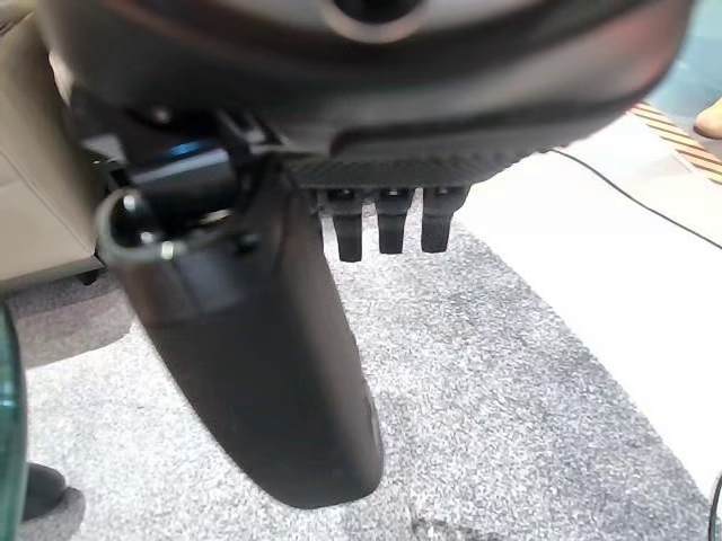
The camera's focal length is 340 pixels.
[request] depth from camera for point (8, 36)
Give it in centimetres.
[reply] 42.1 cm.
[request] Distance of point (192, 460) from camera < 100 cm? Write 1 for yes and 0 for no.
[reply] 1
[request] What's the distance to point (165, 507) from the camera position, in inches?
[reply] 15.0 in.
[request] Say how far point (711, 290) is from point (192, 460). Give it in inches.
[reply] 31.5 in.
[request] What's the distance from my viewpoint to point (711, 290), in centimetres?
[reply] 53.7 cm.
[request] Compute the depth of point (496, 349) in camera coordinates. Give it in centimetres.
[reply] 48.7 cm.
